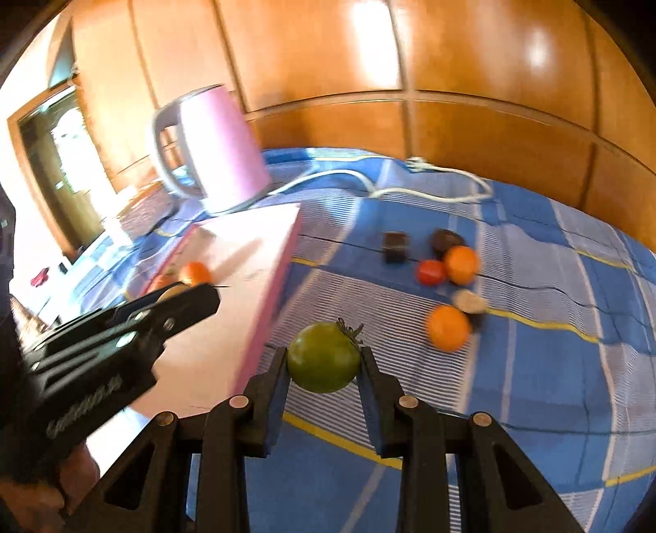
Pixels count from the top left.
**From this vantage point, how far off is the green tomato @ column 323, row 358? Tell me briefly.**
Looks like 0.096 metres.

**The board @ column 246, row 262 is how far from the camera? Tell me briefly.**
Somewhere near 0.303 metres.

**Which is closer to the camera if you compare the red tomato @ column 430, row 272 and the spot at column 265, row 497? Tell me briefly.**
Going with the spot at column 265, row 497.

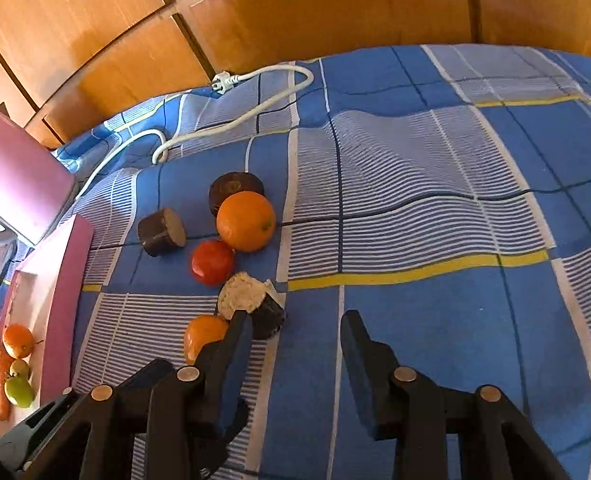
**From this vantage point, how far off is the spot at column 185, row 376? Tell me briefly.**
Looks like 0.073 metres.

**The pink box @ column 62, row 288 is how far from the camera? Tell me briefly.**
Somewhere near 0.202 metres.

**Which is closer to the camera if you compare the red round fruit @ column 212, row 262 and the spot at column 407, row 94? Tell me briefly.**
Going with the red round fruit @ column 212, row 262.

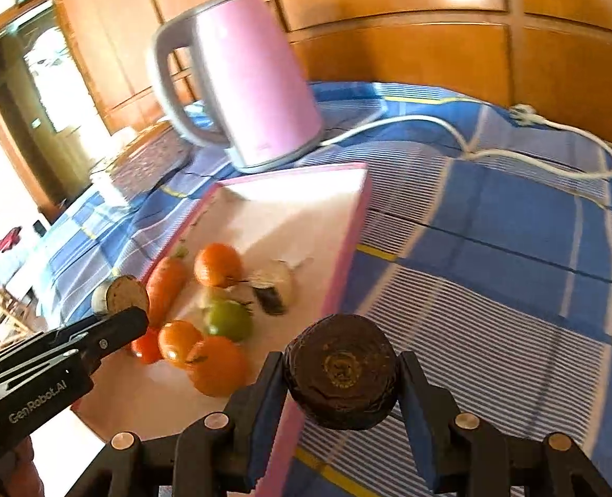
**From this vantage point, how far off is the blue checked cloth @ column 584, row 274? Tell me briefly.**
Looks like 0.173 metres.

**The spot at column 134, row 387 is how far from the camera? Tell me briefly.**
Somewhere near 0.218 metres.

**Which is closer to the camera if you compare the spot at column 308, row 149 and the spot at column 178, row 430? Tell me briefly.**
Going with the spot at column 178, row 430.

